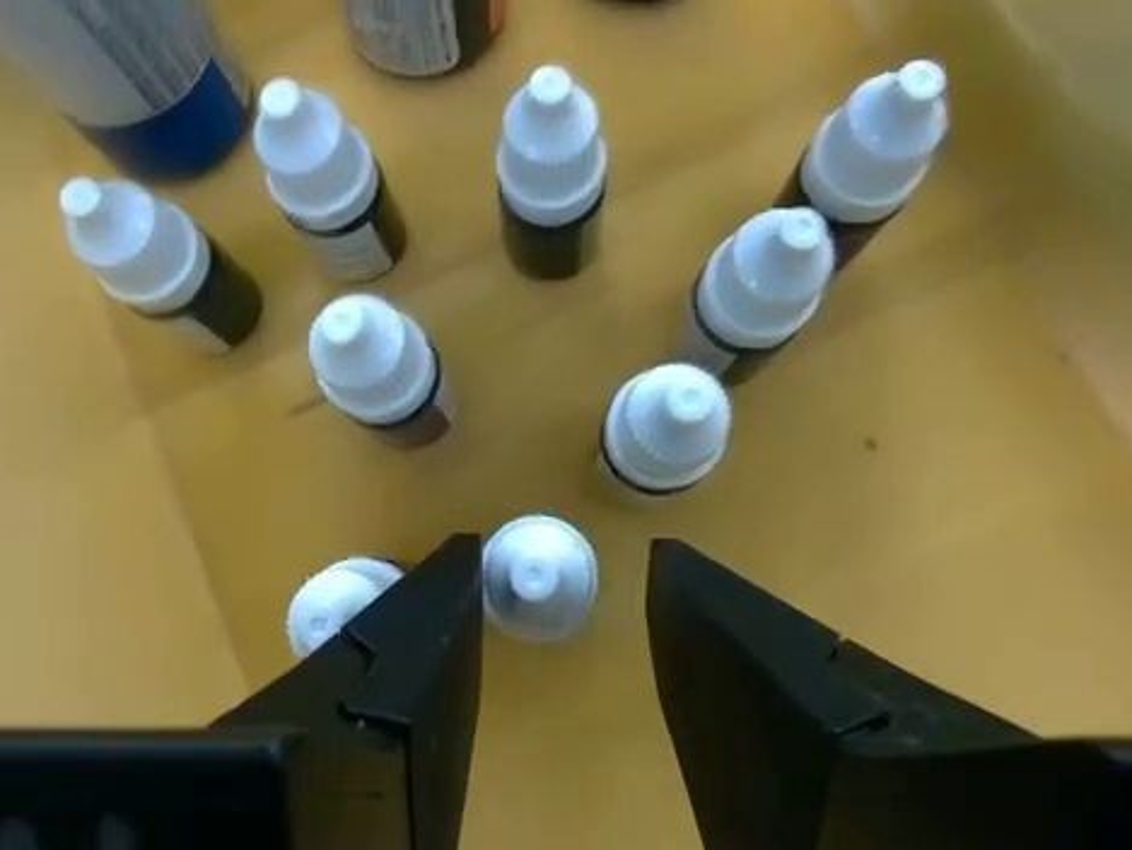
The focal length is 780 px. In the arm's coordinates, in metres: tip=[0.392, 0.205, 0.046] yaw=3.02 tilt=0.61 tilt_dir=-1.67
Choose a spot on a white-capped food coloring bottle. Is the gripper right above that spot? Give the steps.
White-capped food coloring bottle: at (539, 575)
Where the gripper would land: (580, 577)
Offset right in the image ≈ -0.006 m
Offset up in the image ≈ -0.001 m
Image right, in the arm's axes = (cos(yaw), sin(yaw)) = (cos(3.02), sin(3.02)) = (-0.993, 0.121)
Image up, in the arm's axes = (-sin(yaw), cos(yaw)) = (-0.121, -0.993)
Move = offset right × image right + offset up × image up = -0.006 × (-0.993, 0.121) + (-0.001) × (-0.121, -0.993) = (0.006, 0.000) m
New position = tip + move = (0.392, 0.205) + (0.006, 0.000) = (0.398, 0.205) m
Length of the move = √(0.006² + 0.000²) = 0.006 m
Lined up (within 0.02 m)? 0.006 < 0.02, so yes
